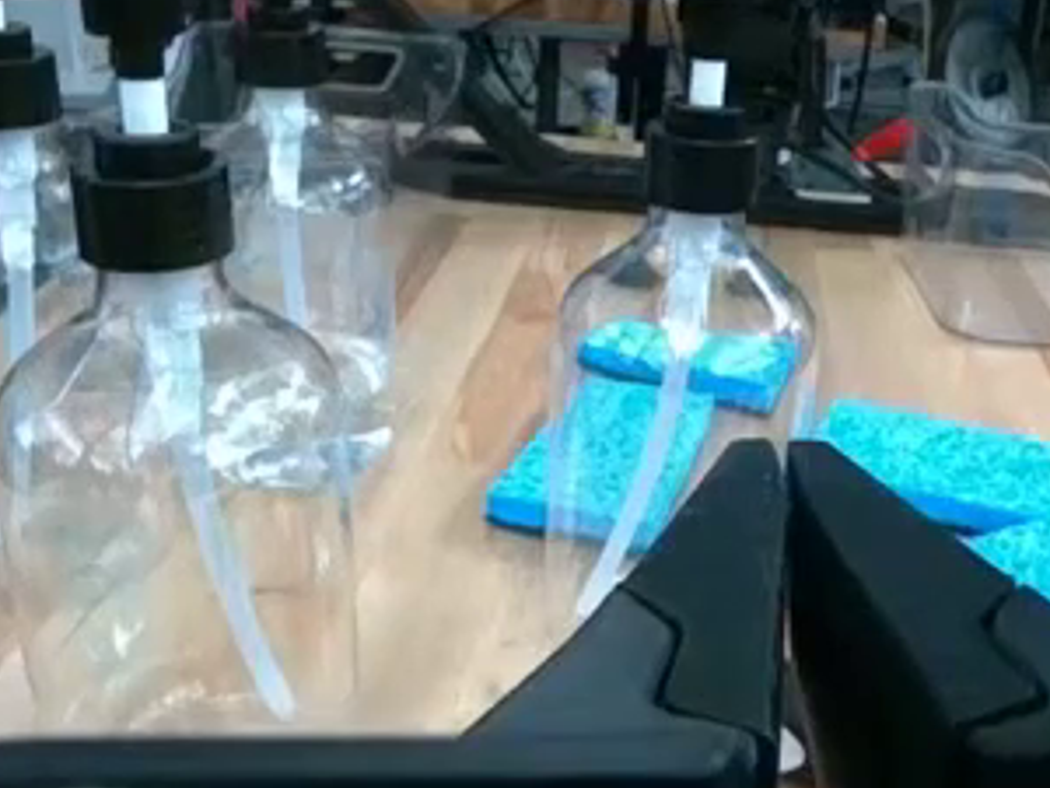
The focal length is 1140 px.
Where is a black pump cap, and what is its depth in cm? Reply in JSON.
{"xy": [155, 225], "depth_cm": 22.1}
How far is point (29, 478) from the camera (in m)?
0.234
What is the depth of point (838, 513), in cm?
8.9
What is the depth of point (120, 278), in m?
0.225
